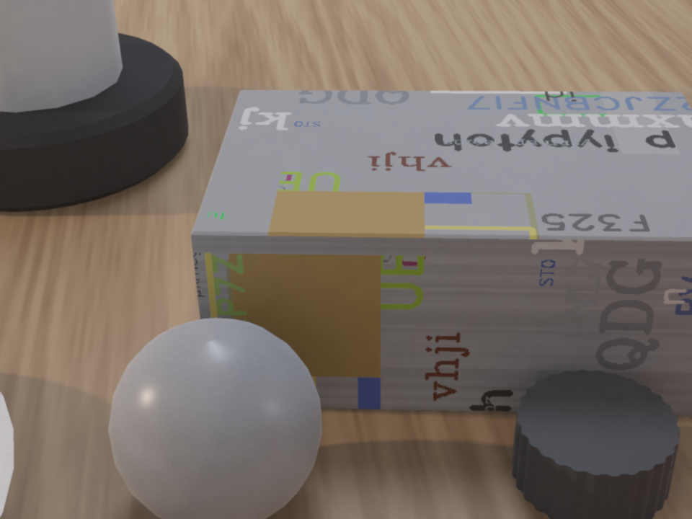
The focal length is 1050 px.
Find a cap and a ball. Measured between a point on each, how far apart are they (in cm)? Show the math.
Cap: at (594, 447), depth ≈ 28.4 cm
Ball: at (215, 422), depth ≈ 25.6 cm
Difference across the image ≈ 9.9 cm
Depth difference = 28.4 - 25.6 = 2.8 cm
Straight-line distance = √(difference across the image² + depth difference²) = √(9.9² + 2.8²) = 10.3 cm
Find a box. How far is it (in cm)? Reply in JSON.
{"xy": [456, 241], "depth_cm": 29.5}
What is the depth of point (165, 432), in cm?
25.7
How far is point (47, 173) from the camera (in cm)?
43.0
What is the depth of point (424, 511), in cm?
29.4
